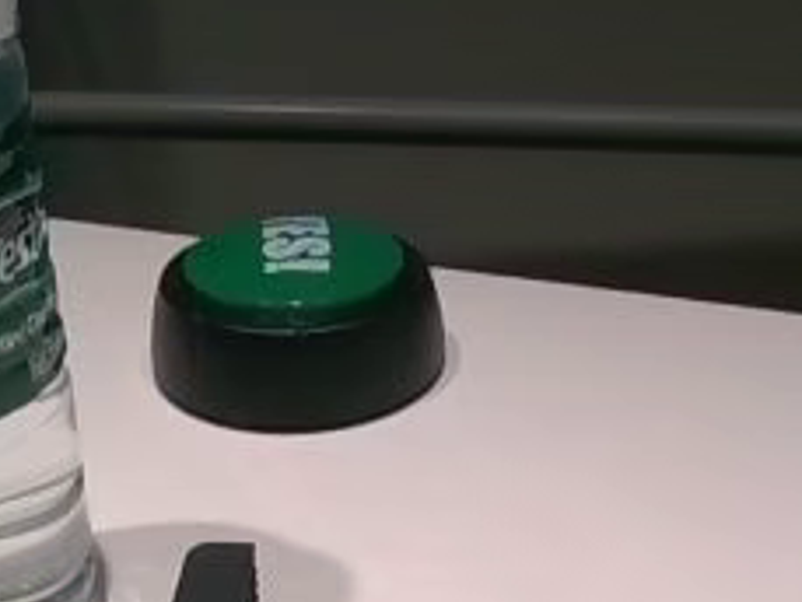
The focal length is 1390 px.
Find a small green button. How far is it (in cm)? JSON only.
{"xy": [288, 271], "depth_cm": 38.2}
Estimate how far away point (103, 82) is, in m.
0.956
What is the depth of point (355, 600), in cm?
32.2
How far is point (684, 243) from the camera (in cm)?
97.2
